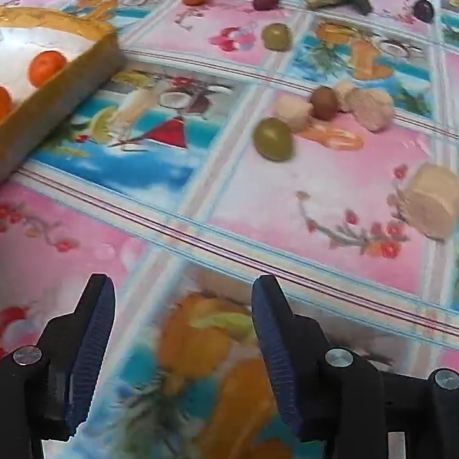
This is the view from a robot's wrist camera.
Which of the beige cut chunk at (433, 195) or the orange at (45, 64) would a ball rolled straight from the camera at constant speed hit first, if aimed at each in turn? Answer: the beige cut chunk
Is more or less of the beige cut chunk found on the photo's left half than on its right half? Answer: less
From the camera's view, is it untrue that the beige cut chunk is not to the right of the orange at (45, 64)? Answer: yes
Does the orange at (45, 64) fail to be nearer the lens than the beige cut chunk? Answer: yes
For a viewer looking at a mirror reflection of this photo, which item sits on the right-hand side, the orange at (45, 64) or the green fruit at (272, 137)? Answer: the orange
